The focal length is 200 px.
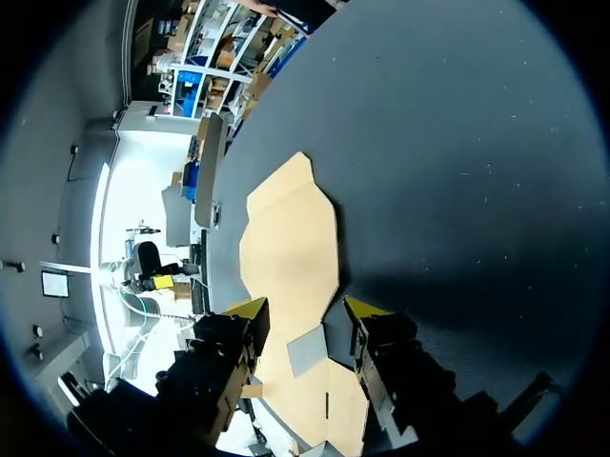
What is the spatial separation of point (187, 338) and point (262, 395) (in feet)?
10.378

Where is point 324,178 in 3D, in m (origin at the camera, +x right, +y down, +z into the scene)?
(0.016, -0.047, 0.185)

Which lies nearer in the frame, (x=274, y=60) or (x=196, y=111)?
(x=274, y=60)

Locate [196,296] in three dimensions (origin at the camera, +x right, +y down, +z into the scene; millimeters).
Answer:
(-831, 511, 1290)

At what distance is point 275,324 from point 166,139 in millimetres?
3872

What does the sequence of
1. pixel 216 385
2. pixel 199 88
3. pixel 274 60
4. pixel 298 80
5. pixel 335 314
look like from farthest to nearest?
pixel 199 88
pixel 274 60
pixel 298 80
pixel 335 314
pixel 216 385

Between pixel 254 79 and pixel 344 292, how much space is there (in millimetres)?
2430

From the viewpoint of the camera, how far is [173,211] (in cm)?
265.1

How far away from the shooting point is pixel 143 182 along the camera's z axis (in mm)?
2497

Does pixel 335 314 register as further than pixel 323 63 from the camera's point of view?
No

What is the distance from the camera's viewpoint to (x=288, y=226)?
0.233 metres

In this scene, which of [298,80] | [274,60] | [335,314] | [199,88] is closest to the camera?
[335,314]

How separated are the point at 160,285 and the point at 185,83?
11.015ft

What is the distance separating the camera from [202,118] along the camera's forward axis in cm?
191.3

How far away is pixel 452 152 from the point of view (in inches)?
3.45

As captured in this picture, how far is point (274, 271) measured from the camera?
25.8cm

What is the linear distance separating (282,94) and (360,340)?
1.156 ft

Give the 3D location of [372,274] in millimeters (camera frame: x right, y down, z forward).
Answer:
(46, 32, 134)

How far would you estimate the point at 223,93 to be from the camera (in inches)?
91.47

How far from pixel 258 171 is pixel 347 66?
228 millimetres

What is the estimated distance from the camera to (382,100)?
127mm

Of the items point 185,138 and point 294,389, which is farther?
point 185,138

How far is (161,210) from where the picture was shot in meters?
2.675
